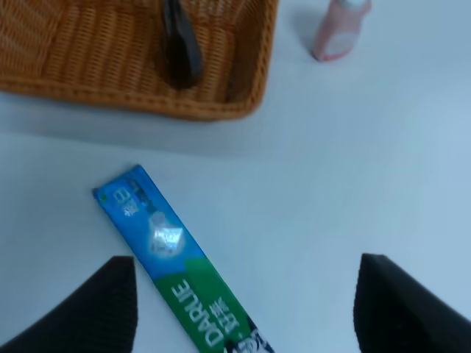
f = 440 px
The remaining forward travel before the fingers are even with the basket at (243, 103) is 13 in.
